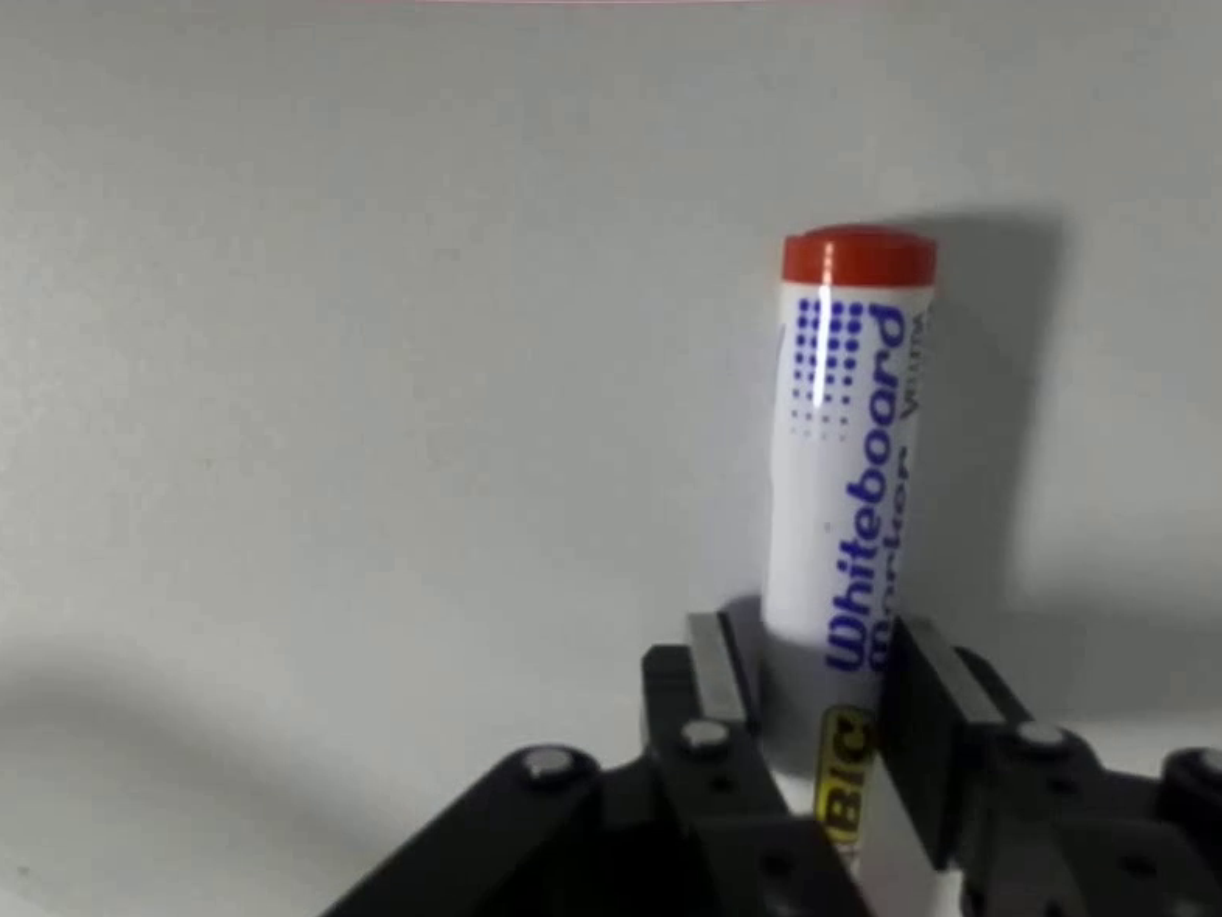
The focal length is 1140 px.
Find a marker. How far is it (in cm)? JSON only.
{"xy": [852, 266], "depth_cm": 14.9}
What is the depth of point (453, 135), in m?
0.164
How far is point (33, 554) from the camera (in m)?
0.191
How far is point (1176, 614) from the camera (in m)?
0.177
